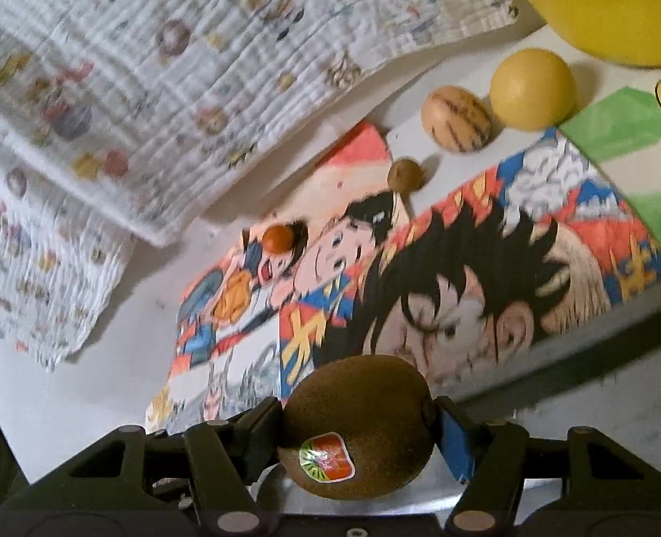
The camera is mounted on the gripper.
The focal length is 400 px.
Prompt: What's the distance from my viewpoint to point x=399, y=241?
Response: 11.3 in.

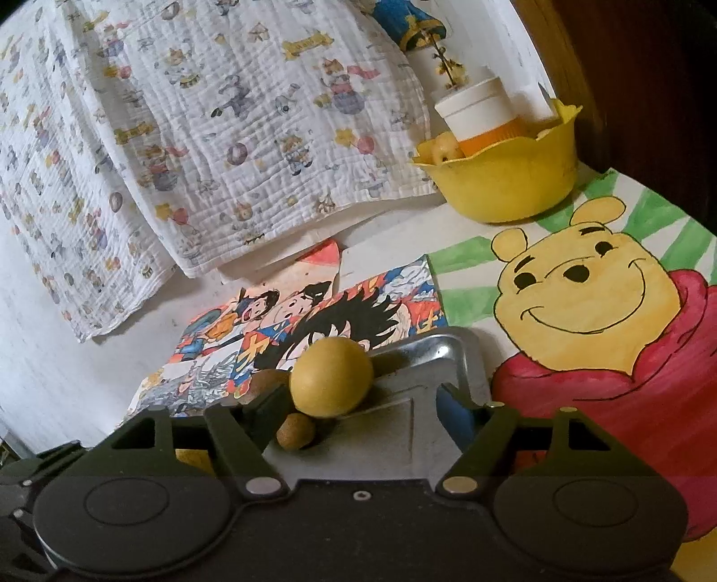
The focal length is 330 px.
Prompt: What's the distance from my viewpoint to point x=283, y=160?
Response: 17.4 in.

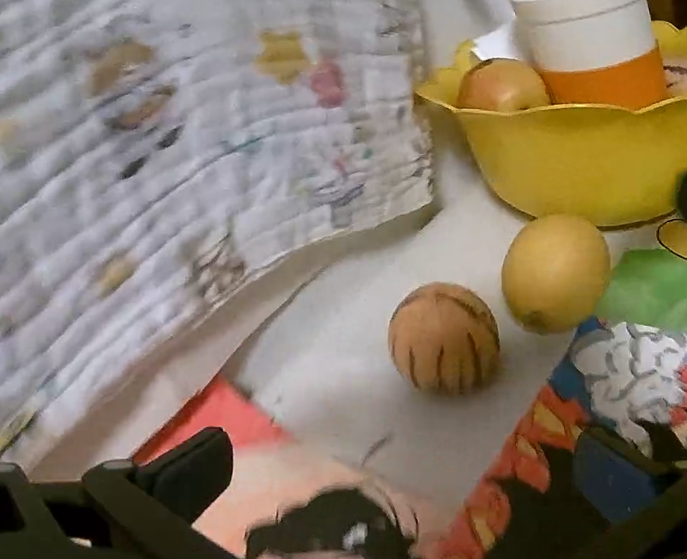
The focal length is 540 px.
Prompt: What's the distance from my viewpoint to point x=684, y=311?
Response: 9.1 in.

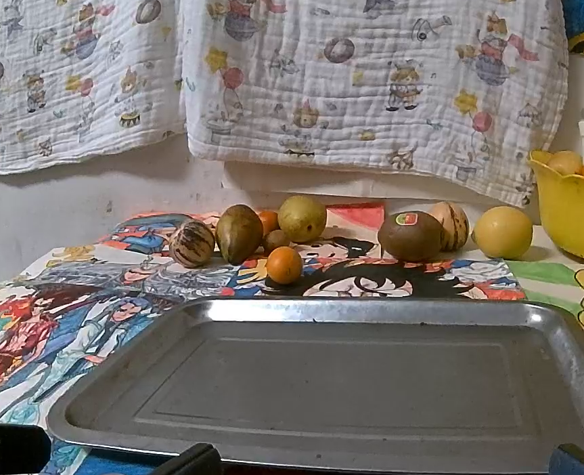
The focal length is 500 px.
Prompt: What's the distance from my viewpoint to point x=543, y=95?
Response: 21.0 in.

